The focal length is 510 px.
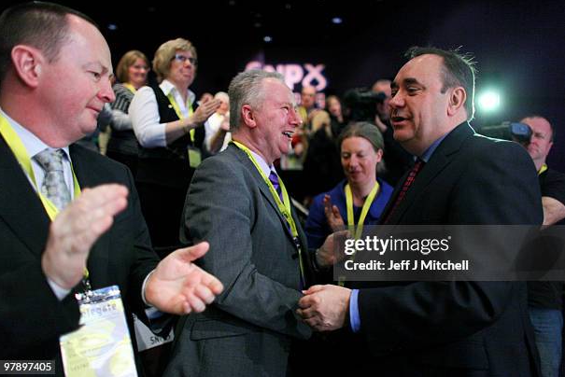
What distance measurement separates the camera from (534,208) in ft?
4.90

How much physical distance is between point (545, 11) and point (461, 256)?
137 centimetres

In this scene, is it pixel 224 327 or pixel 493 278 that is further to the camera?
pixel 224 327

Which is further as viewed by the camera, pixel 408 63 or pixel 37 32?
pixel 408 63

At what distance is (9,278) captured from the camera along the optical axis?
1.07 meters

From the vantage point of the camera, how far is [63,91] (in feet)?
4.13

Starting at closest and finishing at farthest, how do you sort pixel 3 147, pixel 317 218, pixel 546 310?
pixel 3 147 → pixel 546 310 → pixel 317 218

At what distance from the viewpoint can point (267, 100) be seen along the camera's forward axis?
2.21 m

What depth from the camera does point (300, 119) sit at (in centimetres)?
231

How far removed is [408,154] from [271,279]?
2110mm

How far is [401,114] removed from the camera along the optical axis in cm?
184

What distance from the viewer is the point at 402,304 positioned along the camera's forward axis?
1.54 m

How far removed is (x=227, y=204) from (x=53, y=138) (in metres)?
0.65

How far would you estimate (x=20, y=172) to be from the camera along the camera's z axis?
1.21 metres

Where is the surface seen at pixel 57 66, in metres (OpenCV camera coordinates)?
(-0.55, -0.30, 1.25)

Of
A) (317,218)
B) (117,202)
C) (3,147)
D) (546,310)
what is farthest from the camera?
(317,218)

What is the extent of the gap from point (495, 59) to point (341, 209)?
119 cm

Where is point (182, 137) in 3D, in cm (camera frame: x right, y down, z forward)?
(-63, -32, 320)

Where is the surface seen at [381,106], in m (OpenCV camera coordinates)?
(0.82, -0.68, 4.20)

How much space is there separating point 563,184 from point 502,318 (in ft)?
3.31

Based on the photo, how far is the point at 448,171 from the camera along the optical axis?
1.62 metres

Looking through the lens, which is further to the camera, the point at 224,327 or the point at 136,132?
the point at 136,132

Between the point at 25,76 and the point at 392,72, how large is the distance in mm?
7321
